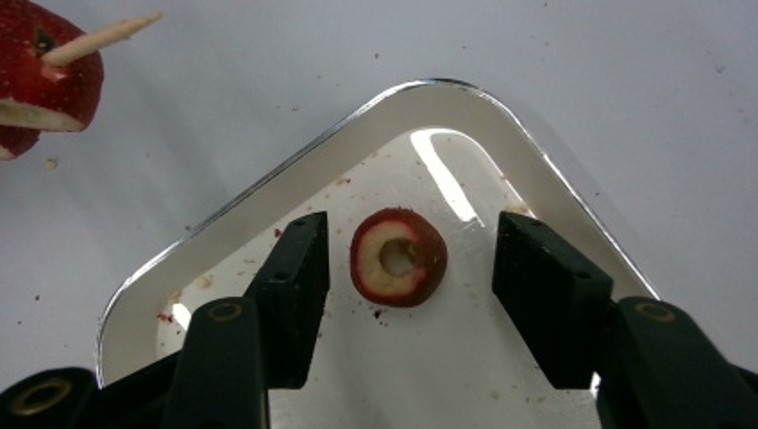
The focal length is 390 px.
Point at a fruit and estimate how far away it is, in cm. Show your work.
Pixel: (399, 249)
Opposite edges: (398, 208), (398, 306)
Apparent span = 306 - 208 = 98 px
Actual span ≈ 2.8 cm
Depth = focal length · actual span / apparent span = 390 · 2.8 / 98 = 11.1 cm
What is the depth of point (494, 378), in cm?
11.9
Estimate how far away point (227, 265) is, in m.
0.135
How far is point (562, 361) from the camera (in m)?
0.070
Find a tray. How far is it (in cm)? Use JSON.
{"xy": [428, 365], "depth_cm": 12.2}
